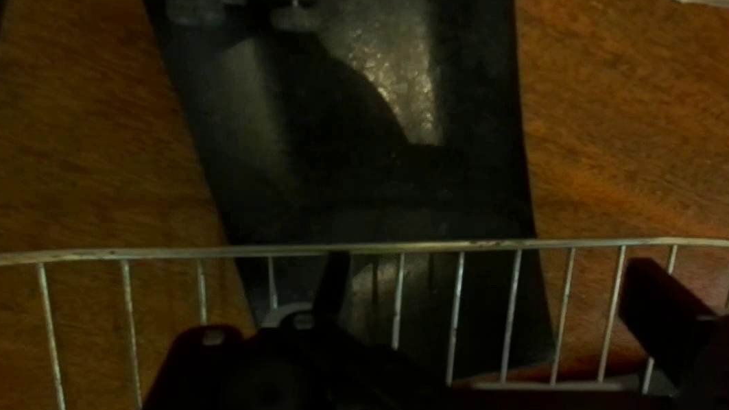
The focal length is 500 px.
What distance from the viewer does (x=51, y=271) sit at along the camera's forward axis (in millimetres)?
171

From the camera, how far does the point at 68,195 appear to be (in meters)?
0.17

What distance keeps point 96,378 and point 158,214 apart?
0.217ft

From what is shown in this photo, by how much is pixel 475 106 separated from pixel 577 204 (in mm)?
66

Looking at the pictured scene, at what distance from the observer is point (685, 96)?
0.19 m

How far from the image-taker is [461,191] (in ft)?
0.57

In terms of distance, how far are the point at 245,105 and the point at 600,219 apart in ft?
0.47

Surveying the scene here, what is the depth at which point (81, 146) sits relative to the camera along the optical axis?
0.16m

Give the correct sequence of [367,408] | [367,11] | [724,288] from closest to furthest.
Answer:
[367,408] < [367,11] < [724,288]

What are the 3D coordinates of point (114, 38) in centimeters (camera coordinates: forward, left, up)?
(15.6, 7.4, 4.9)

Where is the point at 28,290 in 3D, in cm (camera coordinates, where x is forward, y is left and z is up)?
(17.2, 11.1, -2.8)

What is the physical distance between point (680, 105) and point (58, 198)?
226 mm

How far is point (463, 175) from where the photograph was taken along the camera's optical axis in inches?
6.82

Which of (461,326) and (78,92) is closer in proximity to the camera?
(78,92)

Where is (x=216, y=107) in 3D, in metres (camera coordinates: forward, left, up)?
(0.152, 0.044, 0.029)

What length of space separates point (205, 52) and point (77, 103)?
0.05 metres

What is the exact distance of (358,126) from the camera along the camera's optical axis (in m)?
0.16

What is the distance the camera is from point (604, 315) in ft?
0.70

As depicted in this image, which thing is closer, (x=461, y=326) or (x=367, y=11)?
(x=367, y=11)

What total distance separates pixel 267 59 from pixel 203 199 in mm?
54

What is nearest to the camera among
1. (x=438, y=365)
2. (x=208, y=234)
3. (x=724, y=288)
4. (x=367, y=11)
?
(x=367, y=11)

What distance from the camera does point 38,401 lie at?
0.599ft
